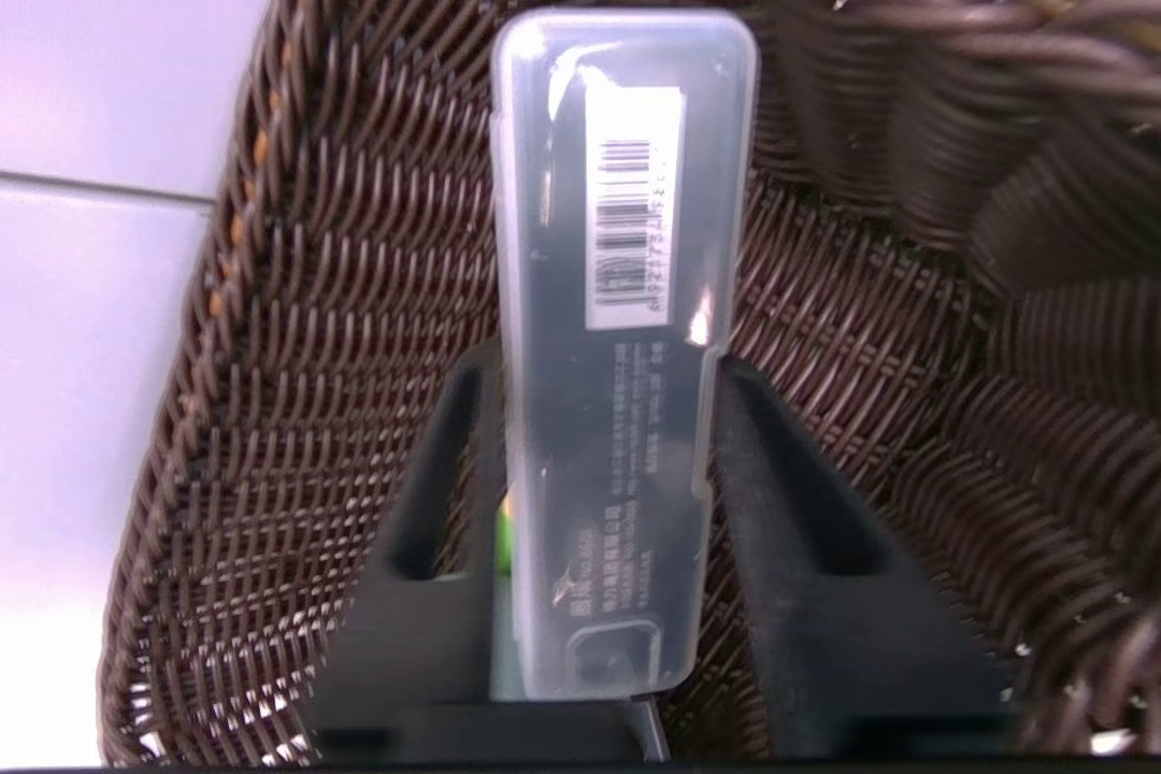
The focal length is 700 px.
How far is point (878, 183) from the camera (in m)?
0.15
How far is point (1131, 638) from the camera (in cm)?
9.3
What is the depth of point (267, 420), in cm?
19.9
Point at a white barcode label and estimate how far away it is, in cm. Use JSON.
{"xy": [633, 114], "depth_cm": 11.6}
